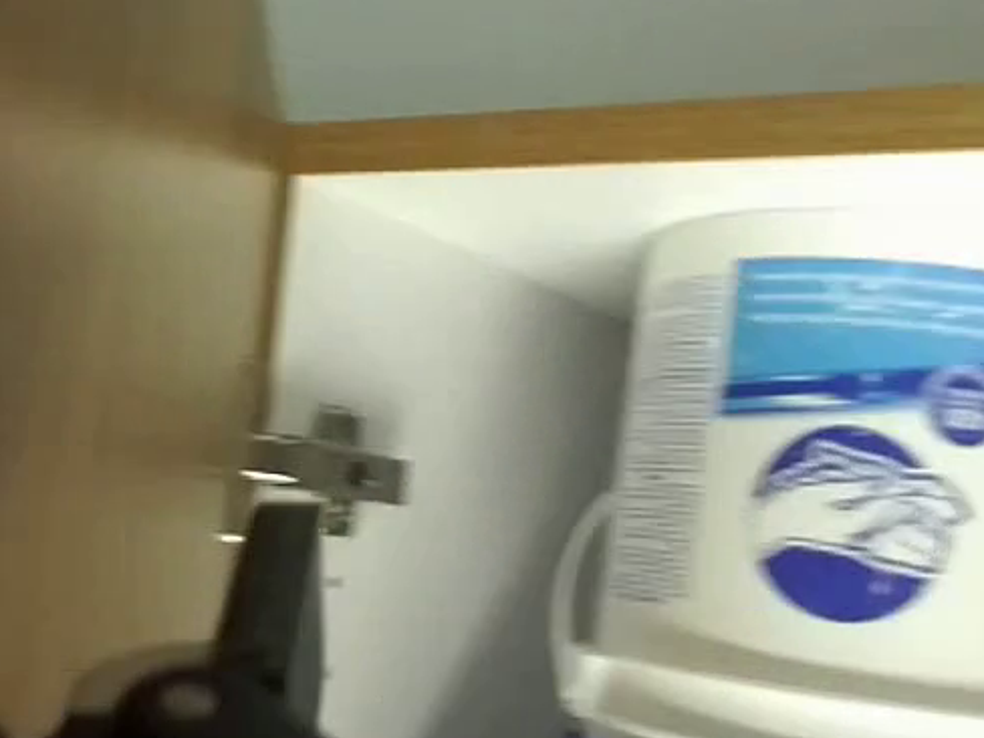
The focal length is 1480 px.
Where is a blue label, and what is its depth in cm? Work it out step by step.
Pixel: (859, 513)
Opposite edges: (769, 462), (926, 586)
Span in pixels = √((926 − 769)² + (586 − 462)²) = 200 px
Physical span ≈ 5.6 cm
Depth = focal length × physical span ÷ span in pixels = 1480 × 5.6 ÷ 200 = 41.4 cm
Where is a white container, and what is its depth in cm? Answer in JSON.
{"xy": [841, 694], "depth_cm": 42.5}
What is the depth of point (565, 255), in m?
0.56
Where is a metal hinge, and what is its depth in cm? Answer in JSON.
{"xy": [311, 462], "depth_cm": 48.5}
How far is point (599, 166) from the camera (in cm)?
42.7
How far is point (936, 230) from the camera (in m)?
0.43
